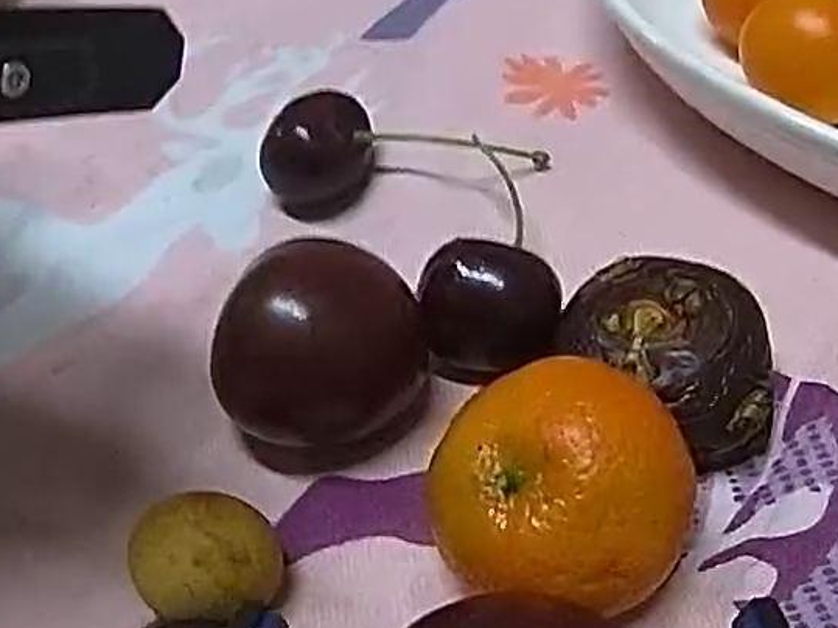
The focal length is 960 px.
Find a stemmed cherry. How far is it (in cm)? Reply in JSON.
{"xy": [488, 311], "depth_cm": 18.1}
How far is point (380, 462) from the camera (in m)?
0.179
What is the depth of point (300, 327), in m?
0.162
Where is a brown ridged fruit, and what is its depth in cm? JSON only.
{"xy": [675, 347], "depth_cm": 16.9}
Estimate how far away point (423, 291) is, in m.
0.186
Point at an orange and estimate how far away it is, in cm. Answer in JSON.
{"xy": [563, 487], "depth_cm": 13.8}
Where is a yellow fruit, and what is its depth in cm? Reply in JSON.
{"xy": [206, 557], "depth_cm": 14.3}
